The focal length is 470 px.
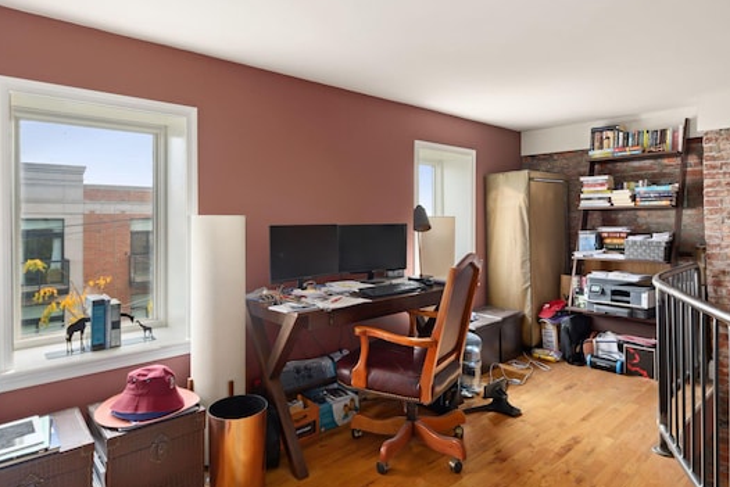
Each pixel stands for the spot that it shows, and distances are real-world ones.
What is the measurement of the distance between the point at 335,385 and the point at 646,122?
3.75m

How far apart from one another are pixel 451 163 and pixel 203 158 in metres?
2.87

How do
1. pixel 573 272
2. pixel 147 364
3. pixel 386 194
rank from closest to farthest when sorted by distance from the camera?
pixel 147 364, pixel 386 194, pixel 573 272

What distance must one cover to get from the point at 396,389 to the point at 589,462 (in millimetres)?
1193

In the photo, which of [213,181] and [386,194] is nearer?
[213,181]

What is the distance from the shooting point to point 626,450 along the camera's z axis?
2762 millimetres

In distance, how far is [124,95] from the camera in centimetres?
256

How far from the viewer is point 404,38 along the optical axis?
2.66m

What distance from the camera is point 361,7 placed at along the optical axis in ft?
7.47

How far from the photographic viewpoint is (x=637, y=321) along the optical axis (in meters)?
4.52

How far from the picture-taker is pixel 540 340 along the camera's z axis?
15.6 ft

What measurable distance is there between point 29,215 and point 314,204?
5.56 feet

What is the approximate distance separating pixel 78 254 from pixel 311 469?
5.95 ft

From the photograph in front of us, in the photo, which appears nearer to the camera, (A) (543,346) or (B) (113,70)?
(B) (113,70)

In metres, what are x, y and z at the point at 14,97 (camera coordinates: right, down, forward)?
(-1.78, -0.74, 2.42)

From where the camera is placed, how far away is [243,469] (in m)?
2.22

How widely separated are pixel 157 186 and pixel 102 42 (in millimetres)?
869

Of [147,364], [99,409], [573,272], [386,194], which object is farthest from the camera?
[573,272]

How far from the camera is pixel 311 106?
341cm

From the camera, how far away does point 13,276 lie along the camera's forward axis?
2.34m

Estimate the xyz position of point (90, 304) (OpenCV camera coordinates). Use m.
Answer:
(-1.52, 0.34, 2.61)

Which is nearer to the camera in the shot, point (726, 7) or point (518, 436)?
point (726, 7)

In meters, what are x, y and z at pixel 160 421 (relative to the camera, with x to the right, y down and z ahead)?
(-0.94, 0.82, 2.15)
